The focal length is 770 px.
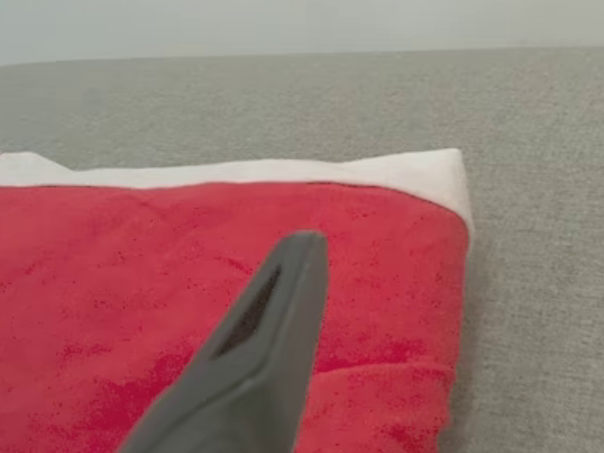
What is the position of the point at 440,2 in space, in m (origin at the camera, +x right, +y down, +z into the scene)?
(0.105, -0.174, 0.585)

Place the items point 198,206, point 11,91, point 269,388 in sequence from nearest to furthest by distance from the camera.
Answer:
point 269,388
point 198,206
point 11,91

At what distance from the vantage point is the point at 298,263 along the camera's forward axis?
0.352ft

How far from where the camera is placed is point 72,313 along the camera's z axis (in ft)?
0.69

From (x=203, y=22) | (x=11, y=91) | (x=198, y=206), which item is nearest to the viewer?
(x=198, y=206)

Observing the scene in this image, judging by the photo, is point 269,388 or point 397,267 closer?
point 269,388

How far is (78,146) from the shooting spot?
16.53 inches

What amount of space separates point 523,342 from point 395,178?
60 millimetres

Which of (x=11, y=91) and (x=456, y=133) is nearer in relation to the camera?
(x=456, y=133)

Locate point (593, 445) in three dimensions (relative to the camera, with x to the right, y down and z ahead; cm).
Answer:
(7.1, 5.5, 17.7)

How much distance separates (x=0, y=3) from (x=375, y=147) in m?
0.62

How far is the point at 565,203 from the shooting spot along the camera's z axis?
0.26 meters

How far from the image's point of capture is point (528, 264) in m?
0.24

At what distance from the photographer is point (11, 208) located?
0.804ft

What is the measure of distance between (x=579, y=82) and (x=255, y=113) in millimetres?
161

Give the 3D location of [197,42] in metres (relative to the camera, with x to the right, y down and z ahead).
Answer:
(-0.089, -0.164, 0.730)

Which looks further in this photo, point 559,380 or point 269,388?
point 559,380

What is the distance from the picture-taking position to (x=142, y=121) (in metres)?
0.43

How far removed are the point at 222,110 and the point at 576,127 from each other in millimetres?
189

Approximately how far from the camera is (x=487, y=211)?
0.27m

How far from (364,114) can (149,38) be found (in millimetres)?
443

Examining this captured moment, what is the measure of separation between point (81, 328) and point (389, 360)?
77 mm

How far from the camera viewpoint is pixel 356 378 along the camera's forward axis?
0.573 ft
